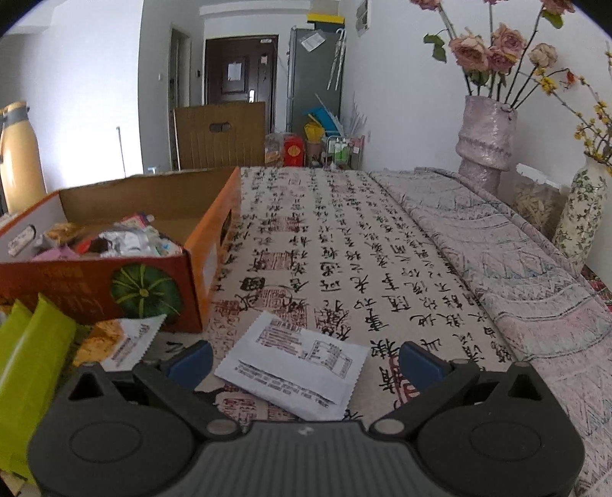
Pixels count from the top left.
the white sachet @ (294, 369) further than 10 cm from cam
Yes.
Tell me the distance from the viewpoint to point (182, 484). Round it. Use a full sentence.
The distance from the camera to point (182, 484) is 3 cm.
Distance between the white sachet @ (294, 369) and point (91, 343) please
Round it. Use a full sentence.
From the white sachet @ (294, 369) to point (91, 343) it is 15 cm.
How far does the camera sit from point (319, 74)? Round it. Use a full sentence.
The camera's distance to point (319, 74) comes out to 256 cm.
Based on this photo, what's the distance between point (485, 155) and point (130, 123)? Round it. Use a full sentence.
Between point (485, 155) and point (130, 123), the distance is 287 cm.
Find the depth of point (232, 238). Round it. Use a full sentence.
Along the camera's viewing axis, point (232, 238) is 33 cm out.
